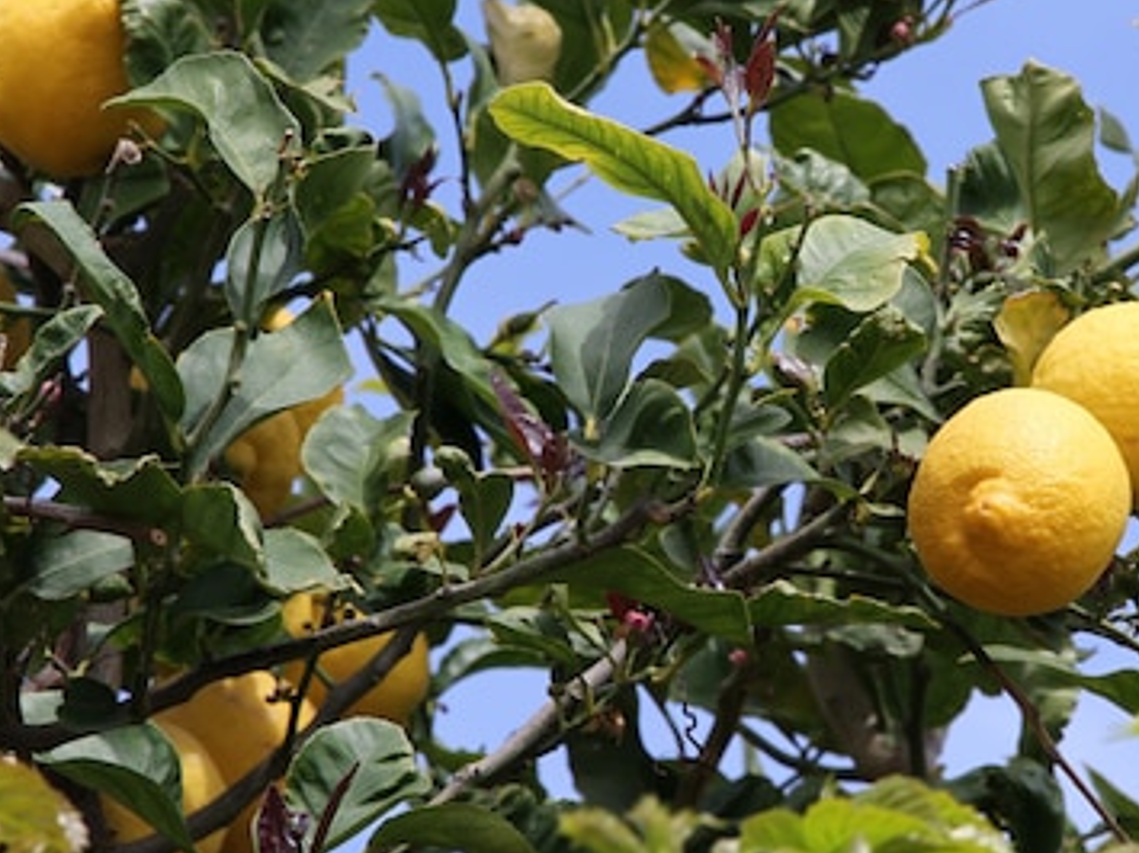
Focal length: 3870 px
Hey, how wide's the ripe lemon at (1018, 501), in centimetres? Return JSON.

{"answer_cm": 6.6}

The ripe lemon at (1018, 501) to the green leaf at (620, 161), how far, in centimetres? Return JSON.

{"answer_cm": 15.2}

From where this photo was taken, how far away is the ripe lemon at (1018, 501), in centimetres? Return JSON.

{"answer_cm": 112.4}

